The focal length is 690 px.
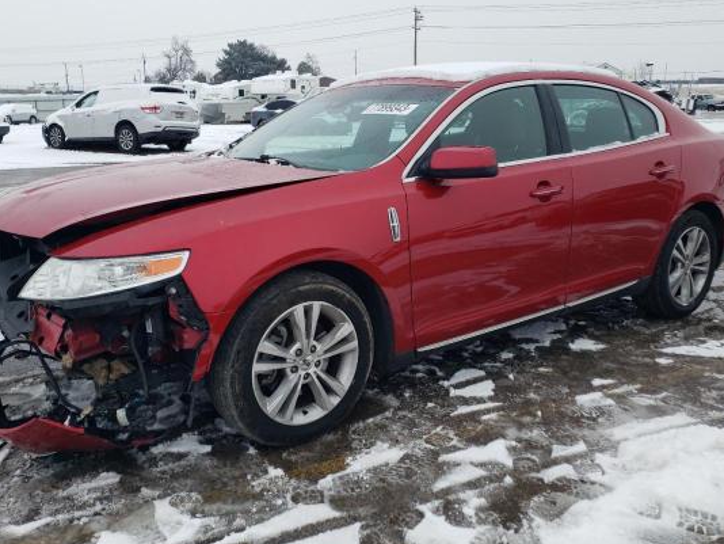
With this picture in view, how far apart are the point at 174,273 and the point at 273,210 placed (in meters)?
0.48

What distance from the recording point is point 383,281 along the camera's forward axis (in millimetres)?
3019

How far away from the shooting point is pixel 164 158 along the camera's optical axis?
4002mm

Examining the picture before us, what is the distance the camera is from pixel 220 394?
2711mm

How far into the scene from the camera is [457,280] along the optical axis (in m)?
3.27

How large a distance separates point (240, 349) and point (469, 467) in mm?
1029

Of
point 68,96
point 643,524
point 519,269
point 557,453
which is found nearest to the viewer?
point 643,524

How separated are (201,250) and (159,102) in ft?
47.7

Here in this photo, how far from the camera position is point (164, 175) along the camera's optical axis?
320cm

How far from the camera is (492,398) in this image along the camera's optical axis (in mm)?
3412

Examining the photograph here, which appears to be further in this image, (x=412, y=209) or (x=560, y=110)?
(x=560, y=110)

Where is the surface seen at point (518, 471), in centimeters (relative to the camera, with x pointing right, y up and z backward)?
(62, -79, -277)

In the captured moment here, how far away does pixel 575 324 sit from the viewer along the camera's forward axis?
14.9 feet

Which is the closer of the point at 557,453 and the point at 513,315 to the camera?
the point at 557,453

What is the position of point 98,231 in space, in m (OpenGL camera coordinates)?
(-1.00, 0.15, -2.59)

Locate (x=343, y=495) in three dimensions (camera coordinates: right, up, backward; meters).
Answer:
(-0.07, -0.83, -2.59)

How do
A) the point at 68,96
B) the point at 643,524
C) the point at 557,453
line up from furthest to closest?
the point at 68,96
the point at 557,453
the point at 643,524

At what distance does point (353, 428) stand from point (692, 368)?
1.97 m

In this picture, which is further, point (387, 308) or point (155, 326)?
point (387, 308)

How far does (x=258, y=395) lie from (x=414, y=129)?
4.75ft

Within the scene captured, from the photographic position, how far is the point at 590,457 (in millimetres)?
2863

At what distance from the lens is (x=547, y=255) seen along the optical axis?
3.63m

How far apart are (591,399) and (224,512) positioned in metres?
1.87
